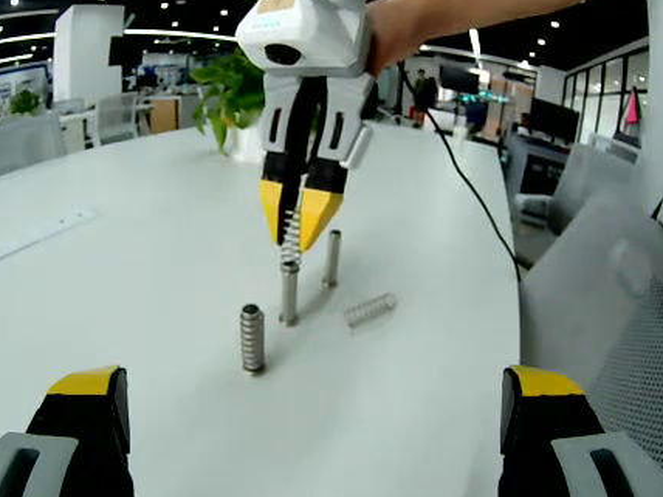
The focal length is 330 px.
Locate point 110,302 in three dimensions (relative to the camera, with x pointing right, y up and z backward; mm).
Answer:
(-209, -55, -259)

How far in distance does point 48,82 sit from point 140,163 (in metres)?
6.190

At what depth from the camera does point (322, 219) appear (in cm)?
22.2

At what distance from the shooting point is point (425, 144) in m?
1.266

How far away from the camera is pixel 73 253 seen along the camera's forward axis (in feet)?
1.039

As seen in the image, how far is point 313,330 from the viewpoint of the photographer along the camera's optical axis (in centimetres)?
27.2

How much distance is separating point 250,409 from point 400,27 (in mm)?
289

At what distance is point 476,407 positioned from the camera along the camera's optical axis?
0.679 feet

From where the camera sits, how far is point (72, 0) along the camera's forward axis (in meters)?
2.974

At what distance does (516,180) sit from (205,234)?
2815mm

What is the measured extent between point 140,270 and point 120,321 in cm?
8.5

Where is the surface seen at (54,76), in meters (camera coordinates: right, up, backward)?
(-4.813, 2.995, -3.603)

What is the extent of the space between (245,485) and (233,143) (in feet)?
2.375

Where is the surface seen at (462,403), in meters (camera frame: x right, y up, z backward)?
(0.099, -0.115, -0.211)

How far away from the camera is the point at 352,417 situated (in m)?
0.198

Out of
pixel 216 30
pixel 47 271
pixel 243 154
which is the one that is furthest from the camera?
pixel 216 30

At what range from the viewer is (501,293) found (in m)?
0.347

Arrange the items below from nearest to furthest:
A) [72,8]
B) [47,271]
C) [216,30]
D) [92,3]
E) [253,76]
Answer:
[47,271]
[253,76]
[72,8]
[92,3]
[216,30]

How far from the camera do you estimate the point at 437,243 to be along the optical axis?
1.467 feet

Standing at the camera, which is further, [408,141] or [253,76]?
[408,141]

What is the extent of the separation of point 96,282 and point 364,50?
330mm

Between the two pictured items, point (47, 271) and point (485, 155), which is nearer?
point (47, 271)

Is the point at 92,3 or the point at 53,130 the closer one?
the point at 53,130
